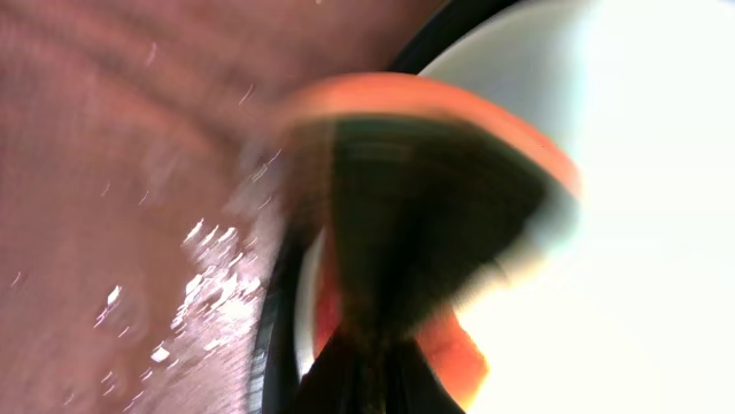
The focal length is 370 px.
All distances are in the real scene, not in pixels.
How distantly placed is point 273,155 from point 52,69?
0.068 meters

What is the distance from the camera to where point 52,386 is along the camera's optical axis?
0.411 ft

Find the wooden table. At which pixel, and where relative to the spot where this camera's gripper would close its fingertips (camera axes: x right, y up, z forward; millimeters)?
[137, 230], offset (-74, 26, 24)

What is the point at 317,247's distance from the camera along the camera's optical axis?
0.123 m

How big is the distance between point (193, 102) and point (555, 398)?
0.164m

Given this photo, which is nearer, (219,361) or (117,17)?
(117,17)

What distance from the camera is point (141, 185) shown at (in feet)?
0.383

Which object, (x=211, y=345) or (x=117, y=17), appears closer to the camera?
(x=117, y=17)

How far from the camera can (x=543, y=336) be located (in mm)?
135

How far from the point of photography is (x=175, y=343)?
4.98 inches

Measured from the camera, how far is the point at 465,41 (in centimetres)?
11.6

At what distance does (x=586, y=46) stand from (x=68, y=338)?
19.6cm

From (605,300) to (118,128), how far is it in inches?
6.88

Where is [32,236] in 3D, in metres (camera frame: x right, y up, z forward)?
(-0.107, -0.009, 0.116)

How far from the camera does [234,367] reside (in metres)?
0.130

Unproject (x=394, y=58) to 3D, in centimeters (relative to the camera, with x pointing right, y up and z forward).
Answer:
(0.7, 4.7, 11.7)

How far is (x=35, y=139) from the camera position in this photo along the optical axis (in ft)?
0.366
